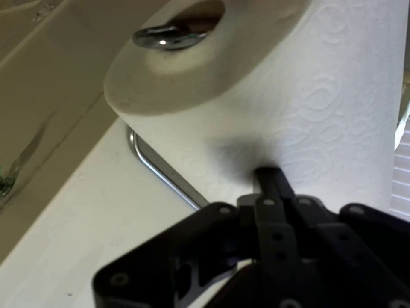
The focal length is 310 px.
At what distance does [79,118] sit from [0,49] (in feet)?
1.470

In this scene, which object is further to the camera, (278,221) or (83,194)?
(83,194)

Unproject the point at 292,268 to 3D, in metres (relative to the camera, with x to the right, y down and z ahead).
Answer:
(0.023, 0.030, 0.082)

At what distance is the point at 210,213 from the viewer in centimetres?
11.7

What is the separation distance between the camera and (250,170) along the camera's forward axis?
0.164 m

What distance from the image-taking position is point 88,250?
0.789ft

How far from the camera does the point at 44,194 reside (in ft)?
0.728

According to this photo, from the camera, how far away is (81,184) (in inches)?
8.85

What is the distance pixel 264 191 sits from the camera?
0.139 m

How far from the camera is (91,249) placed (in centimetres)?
24.2

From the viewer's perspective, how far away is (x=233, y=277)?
9.0 cm

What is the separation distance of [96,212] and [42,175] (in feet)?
0.164

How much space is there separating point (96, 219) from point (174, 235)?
0.154 meters

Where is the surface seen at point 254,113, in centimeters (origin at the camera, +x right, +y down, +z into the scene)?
(2.2, -1.8, 14.1)

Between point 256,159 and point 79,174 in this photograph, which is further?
point 79,174

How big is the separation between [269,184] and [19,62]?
1.551ft

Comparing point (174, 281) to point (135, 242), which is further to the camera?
point (135, 242)

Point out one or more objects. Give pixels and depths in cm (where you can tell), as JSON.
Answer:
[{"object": "paper", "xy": [331, 106]}, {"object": "metal holder", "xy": [167, 178], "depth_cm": 27.3}]
